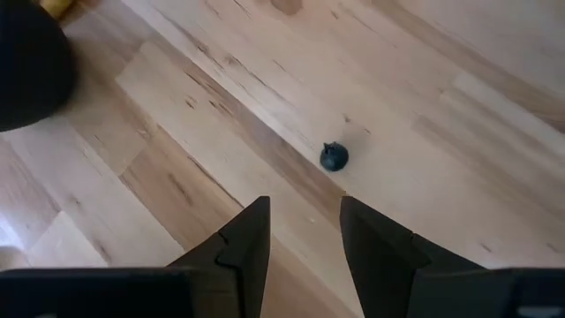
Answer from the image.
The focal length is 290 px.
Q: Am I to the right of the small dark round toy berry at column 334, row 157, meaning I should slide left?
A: No.
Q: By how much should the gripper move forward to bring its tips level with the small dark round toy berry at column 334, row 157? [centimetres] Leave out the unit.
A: 4.2
